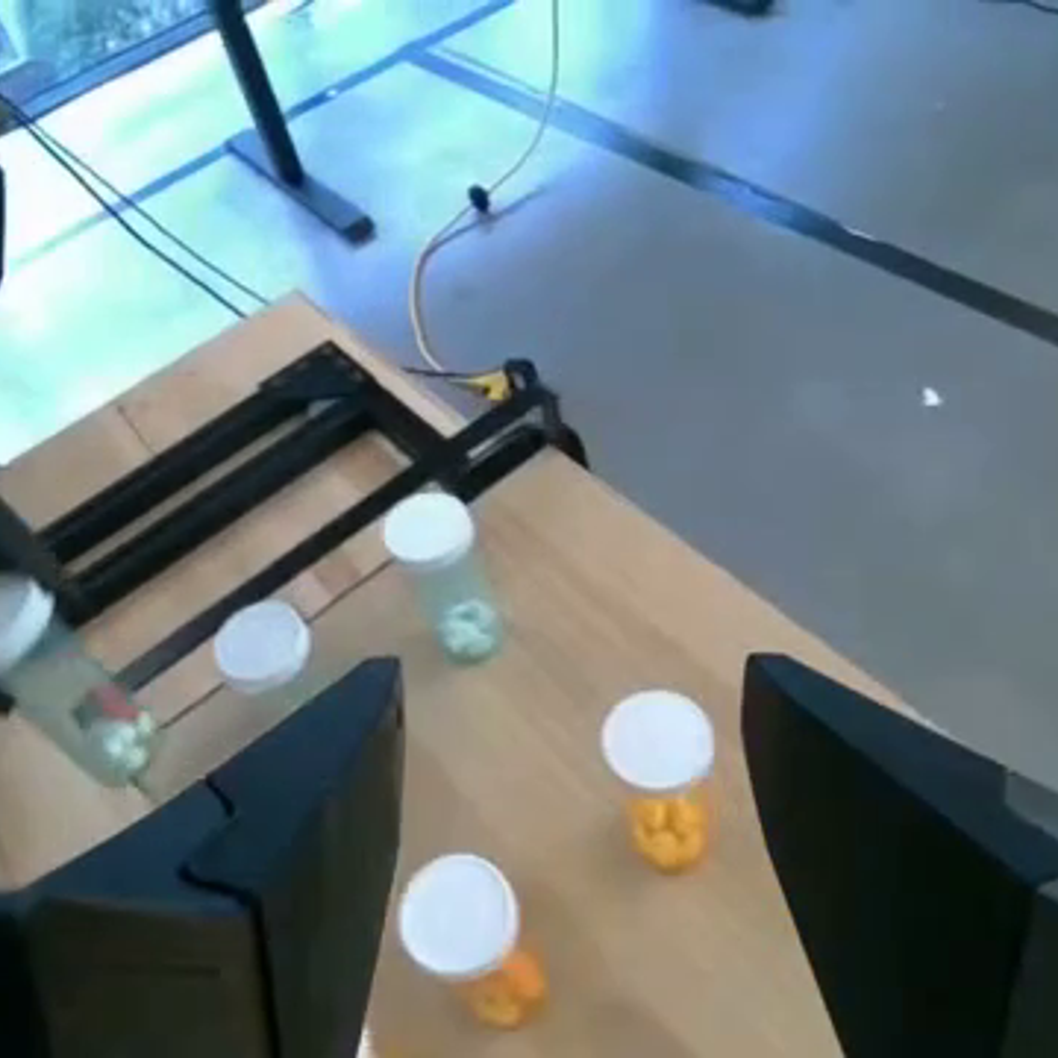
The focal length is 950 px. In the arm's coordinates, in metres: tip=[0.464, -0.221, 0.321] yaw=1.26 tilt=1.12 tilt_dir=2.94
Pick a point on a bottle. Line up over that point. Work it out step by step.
Bottle: at (430, 518)
Spot straight below the gripper: below the picture
Offset right in the picture ≈ -0.055 m
Offset up in the picture ≈ 0.139 m
Picture right, in the arm's axes = (cos(yaw), sin(yaw)) = (cos(1.26), sin(1.26)) = (0.306, 0.952)
Picture up, in the arm's axes = (-sin(yaw), cos(yaw)) = (-0.952, 0.306)
Move = offset right × picture right + offset up × picture up = -0.055 × (0.306, 0.952) + 0.139 × (-0.952, 0.306) = (-0.149, -0.010) m
Goal = tip + move = (0.464, -0.221) + (-0.149, -0.010) = (0.315, -0.231) m
Distance to move = √((-0.149)² + (-0.010)²) = 0.149 m
Already lined up (within 0.02 m)? 0.149 ≥ 0.02, so no
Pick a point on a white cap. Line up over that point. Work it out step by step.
White cap: at (456, 897)
Spot straight below the gripper: below the picture
Offset right in the picture ≈ -0.044 m
Offset up in the picture ≈ 0.025 m
Picture right, in the arm's axes = (cos(yaw), sin(yaw)) = (cos(1.26), sin(1.26)) = (0.306, 0.952)
Picture up, in the arm's axes = (-sin(yaw), cos(yaw)) = (-0.952, 0.306)
Move = offset right × picture right + offset up × picture up = -0.044 × (0.306, 0.952) + 0.025 × (-0.952, 0.306) = (-0.037, -0.034) m
Goal = tip + move = (0.464, -0.221) + (-0.037, -0.034) = (0.427, -0.255) m
Distance to move = √((-0.037)² + (-0.034)²) = 0.050 m
Already lined up (within 0.02 m)? 0.050 ≥ 0.02, so no
